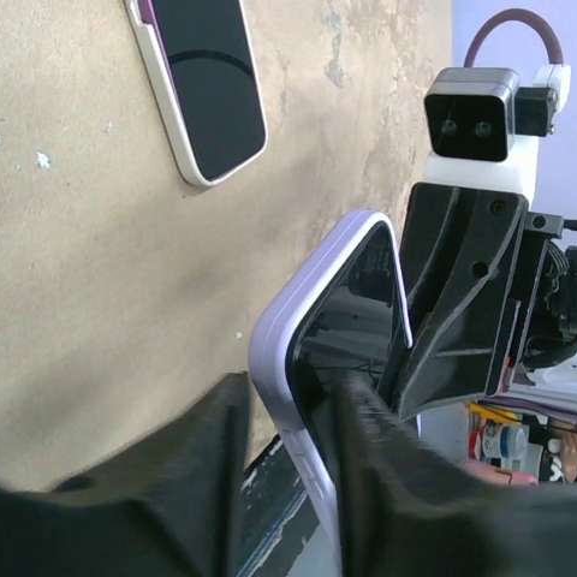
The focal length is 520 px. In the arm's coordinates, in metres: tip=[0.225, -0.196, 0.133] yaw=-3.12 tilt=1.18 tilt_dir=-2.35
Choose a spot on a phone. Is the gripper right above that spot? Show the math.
Phone: at (189, 30)
Where the gripper would land: (292, 380)
Gap right in the picture ≈ 0.081 m, after correcting for the viewing angle (in raw pixels, the point is left of the landing spot)
Gap up in the picture ≈ 0.139 m
Picture right, in the arm's axes = (cos(yaw), sin(yaw)) = (cos(-3.12), sin(-3.12)) = (-1.000, -0.022)
Picture up, in the arm's axes = (-sin(yaw), cos(yaw)) = (0.022, -1.000)
Move = gap right × picture right + gap up × picture up = 0.081 × (-1.000, -0.022) + 0.139 × (0.022, -1.000) = (-0.078, -0.141) m
Goal = tip + move = (0.225, -0.196) + (-0.078, -0.141) = (0.147, -0.337) m
Length of the move = √((-0.078)² + (-0.141)²) = 0.161 m
Lined up (within 0.02 m)? 0.161 ≥ 0.02, so no
